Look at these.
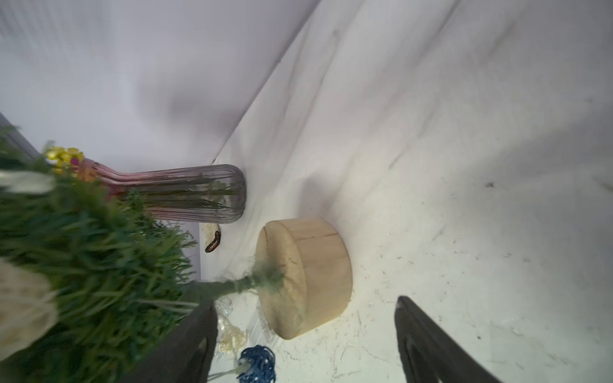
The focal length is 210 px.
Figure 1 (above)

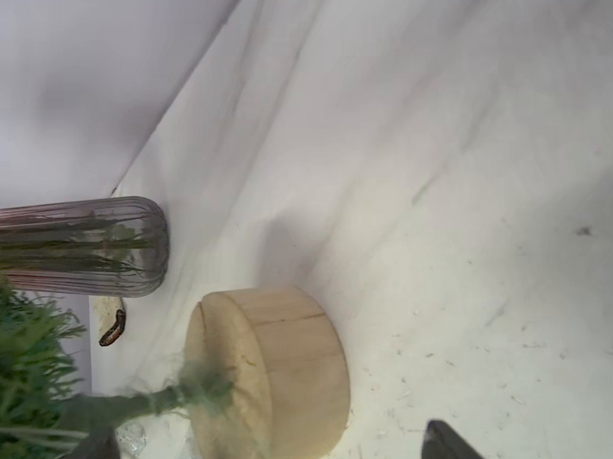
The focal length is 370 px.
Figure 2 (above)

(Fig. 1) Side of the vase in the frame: left.
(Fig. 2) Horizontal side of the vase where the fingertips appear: right
